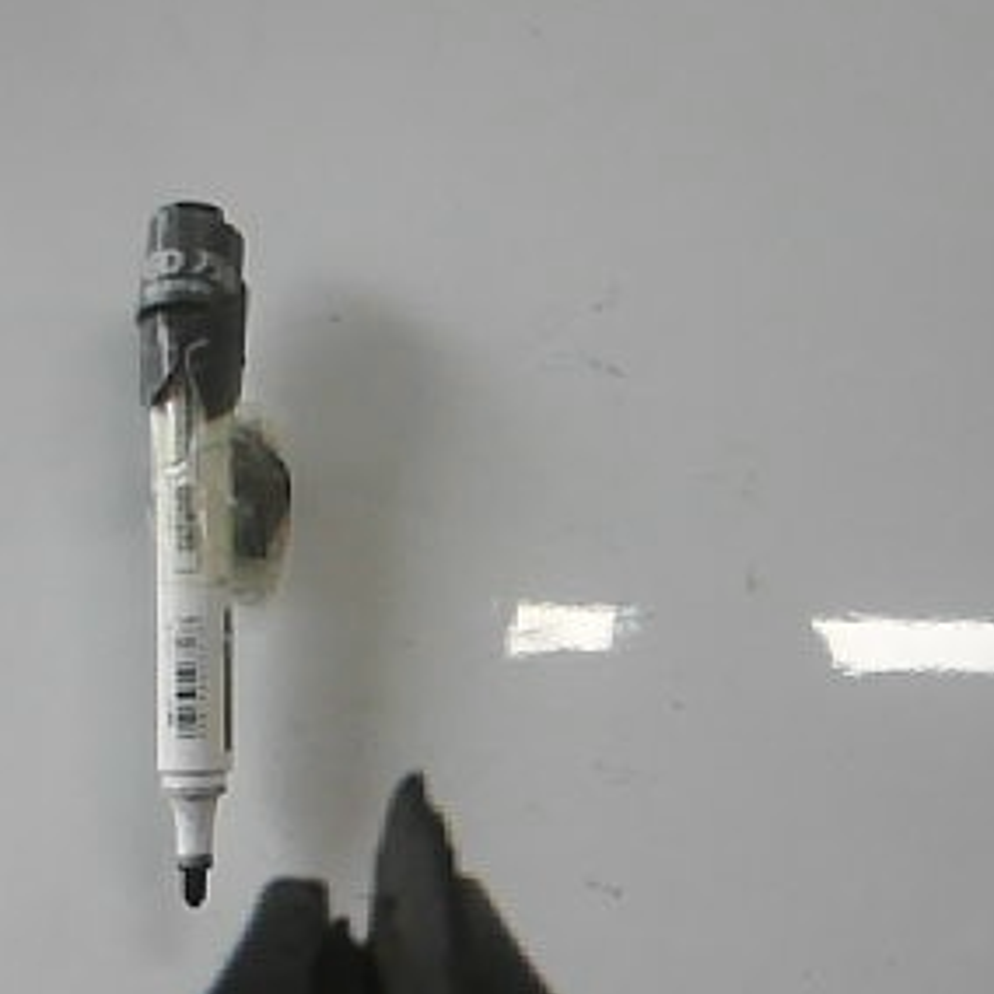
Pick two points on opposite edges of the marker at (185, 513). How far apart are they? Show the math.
Real size ≈ 12.2 cm
Edges: (175, 848), (195, 204)
Size in the image = √((195 − 175)² + (848 − 204)²) = 644 px
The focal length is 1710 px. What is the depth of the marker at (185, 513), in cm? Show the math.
Distance from the camera = focal length × real size ÷ size in the image = 1710 × 12.2 ÷ 644 = 32.4 cm
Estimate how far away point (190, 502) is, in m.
0.326
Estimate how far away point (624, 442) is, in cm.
35.7
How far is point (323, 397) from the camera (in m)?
0.359
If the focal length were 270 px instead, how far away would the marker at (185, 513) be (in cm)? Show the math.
Distance from the camera = focal length × real size ÷ size in the image = 270 × 12.2 ÷ 644 = 5.1 cm
